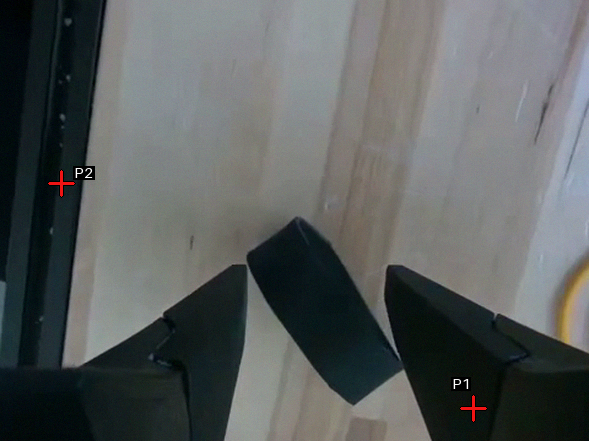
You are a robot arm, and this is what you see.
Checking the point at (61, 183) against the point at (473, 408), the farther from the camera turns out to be the point at (61, 183).
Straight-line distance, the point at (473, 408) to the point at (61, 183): 12.2 centimetres.
